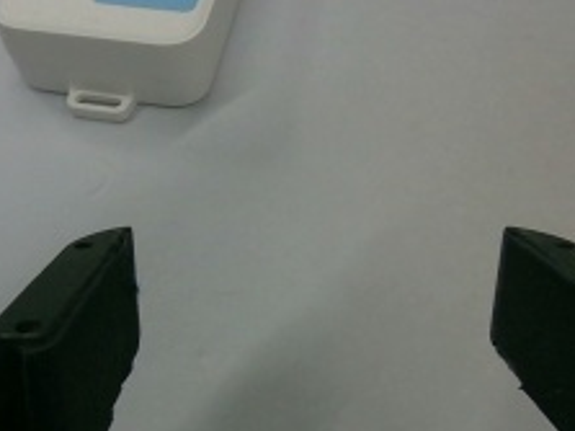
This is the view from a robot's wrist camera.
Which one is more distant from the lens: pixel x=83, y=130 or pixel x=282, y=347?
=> Pixel x=83, y=130 lies farther out.
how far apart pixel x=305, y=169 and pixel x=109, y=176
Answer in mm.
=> Roughly 64 mm.
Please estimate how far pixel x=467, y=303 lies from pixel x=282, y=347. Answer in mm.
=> About 55 mm.
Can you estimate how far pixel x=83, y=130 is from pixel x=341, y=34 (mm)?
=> It comes to 106 mm.
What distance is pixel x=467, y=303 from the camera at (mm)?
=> Roughly 161 mm from the viewpoint.
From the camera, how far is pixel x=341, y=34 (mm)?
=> About 224 mm from the camera.
